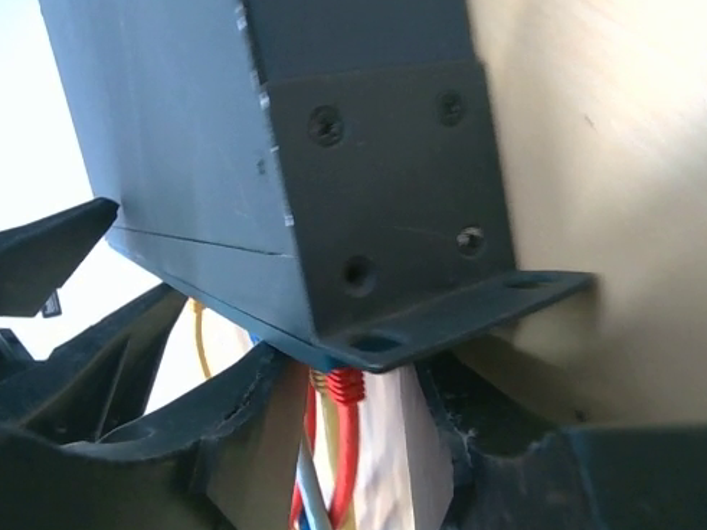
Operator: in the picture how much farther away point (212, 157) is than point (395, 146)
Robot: Point (212, 157) is farther by 0.8 inches.
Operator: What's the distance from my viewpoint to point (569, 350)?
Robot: It's 4.1 inches away.
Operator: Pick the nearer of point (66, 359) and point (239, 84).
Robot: Should be point (239, 84).
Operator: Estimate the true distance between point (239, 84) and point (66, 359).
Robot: approx 7.2 inches
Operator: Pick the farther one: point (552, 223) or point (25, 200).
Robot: Probably point (25, 200).
